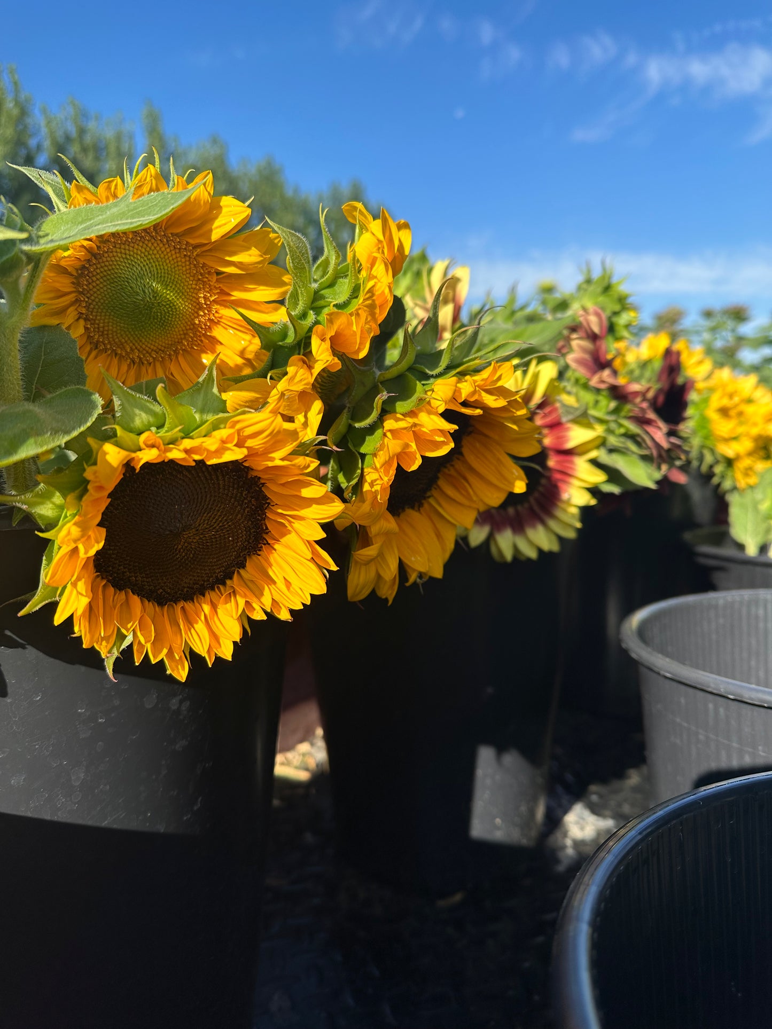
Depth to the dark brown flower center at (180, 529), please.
Roughly 53.3 cm
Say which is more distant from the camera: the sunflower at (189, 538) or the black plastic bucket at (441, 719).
The black plastic bucket
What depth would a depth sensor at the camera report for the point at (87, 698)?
Roughly 55.1 cm
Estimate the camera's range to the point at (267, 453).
Roughly 52.4 cm
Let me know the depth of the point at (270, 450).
Roughly 52.3 cm
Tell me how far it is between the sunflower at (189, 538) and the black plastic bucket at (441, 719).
Roughly 39.6 cm
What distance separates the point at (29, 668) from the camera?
Roughly 53.3 cm
